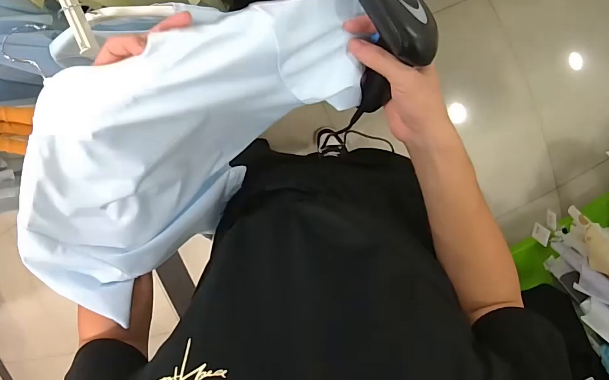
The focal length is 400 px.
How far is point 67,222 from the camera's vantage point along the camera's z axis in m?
0.343

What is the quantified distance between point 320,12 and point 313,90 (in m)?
0.088

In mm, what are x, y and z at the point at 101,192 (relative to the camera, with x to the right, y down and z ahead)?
(-195, 3, 348)

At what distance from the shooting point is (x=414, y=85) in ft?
1.205

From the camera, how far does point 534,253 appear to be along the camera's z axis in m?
1.209

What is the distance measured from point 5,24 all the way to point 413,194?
78.5cm

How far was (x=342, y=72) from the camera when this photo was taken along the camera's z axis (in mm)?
403

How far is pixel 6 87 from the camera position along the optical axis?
68.4cm

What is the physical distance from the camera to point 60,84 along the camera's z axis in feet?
1.008

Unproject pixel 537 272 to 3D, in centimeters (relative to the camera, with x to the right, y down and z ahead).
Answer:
(72.8, 23.6, 103.9)

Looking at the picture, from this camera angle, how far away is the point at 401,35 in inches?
13.59

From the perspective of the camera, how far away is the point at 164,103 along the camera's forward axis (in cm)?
32.6

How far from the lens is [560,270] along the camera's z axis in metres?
0.996

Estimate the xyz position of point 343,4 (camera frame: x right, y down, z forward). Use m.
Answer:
(0.049, -0.185, 0.374)
